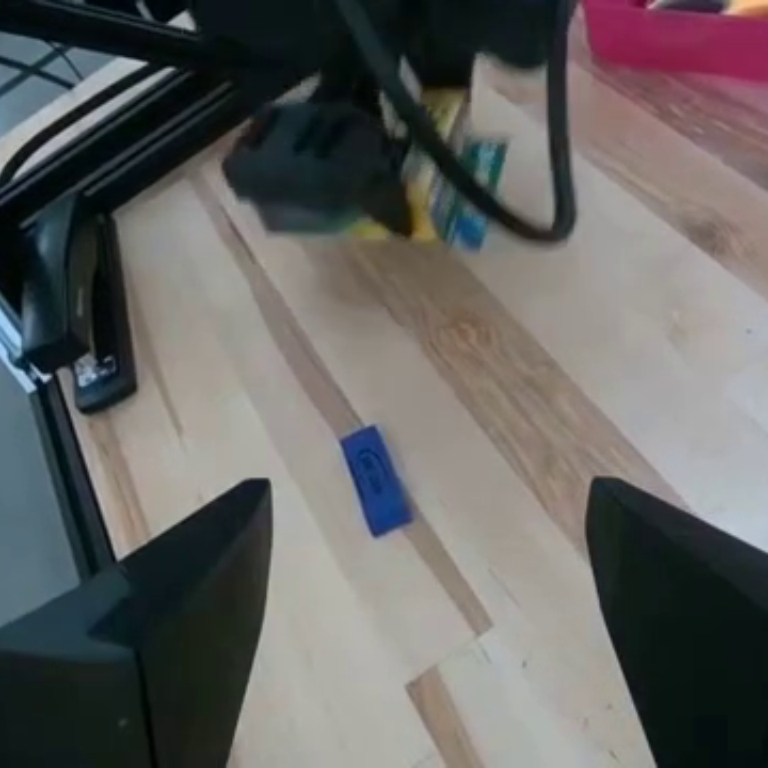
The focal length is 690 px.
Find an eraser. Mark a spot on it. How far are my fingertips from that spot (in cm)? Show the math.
Where the fingertips would meet: pixel (426, 497), depth ~ 10.9 cm
Eraser: pixel (374, 481), depth ~ 31.5 cm
Ahead = object depth - fingertip depth = 31.5 - 10.9 = 20.6 cm
Right of the fingertips ~ -0.4 cm
Down from the fingertips ~ 2.8 cm
Total distance = sqrt(ahead**2 + right**2 + down**2) = sqrt(20.6**2 + (-0.4)**2 + 2.8**2) = 20.8 cm
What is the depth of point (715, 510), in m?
0.27
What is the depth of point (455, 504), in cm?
30.3
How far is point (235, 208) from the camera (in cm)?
44.5
